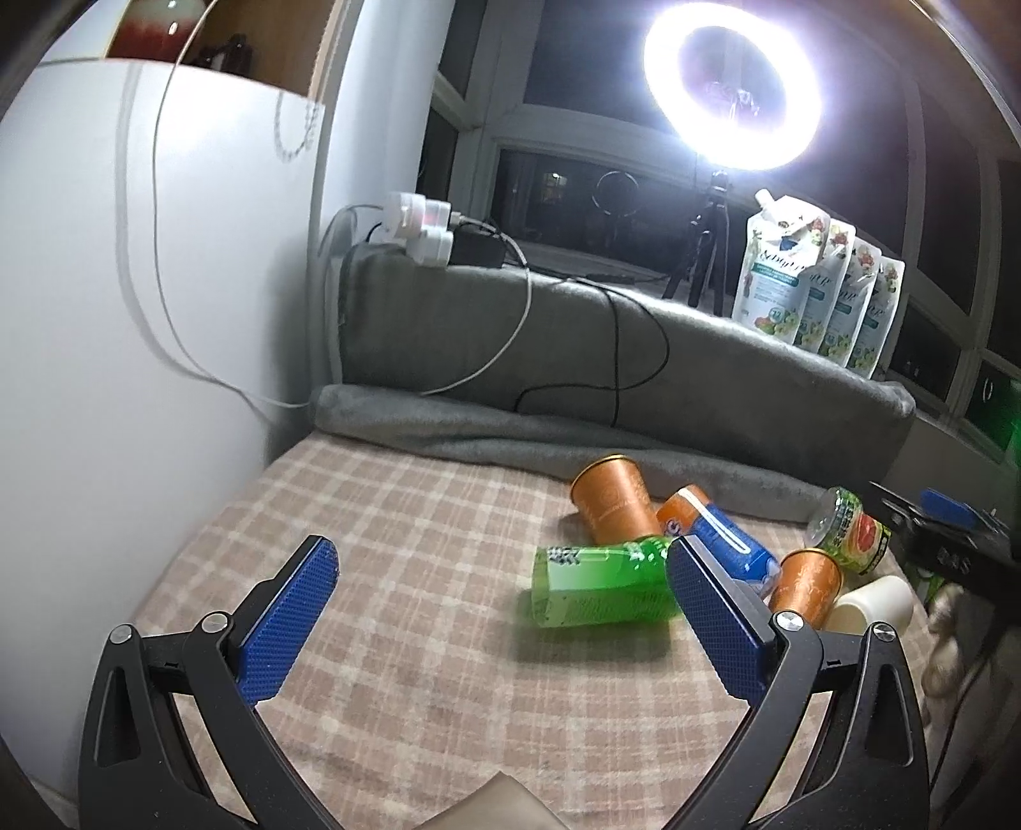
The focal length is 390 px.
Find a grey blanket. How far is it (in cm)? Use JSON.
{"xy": [438, 428], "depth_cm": 41.4}
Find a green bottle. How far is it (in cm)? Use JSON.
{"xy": [579, 586], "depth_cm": 23.2}
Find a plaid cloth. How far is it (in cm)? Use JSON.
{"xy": [423, 684], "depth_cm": 20.0}
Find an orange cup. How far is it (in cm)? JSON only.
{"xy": [607, 491], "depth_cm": 32.1}
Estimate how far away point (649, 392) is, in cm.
41.2
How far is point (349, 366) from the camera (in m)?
0.46
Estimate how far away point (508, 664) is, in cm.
22.3
